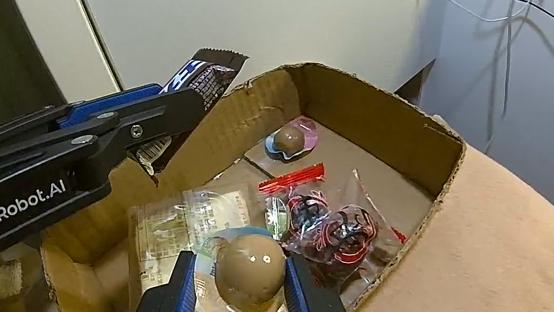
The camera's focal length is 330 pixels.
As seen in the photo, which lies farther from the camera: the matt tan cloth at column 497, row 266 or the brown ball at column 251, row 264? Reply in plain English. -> The matt tan cloth is farther.
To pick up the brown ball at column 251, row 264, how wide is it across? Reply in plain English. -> My estimate is 28 millimeters.
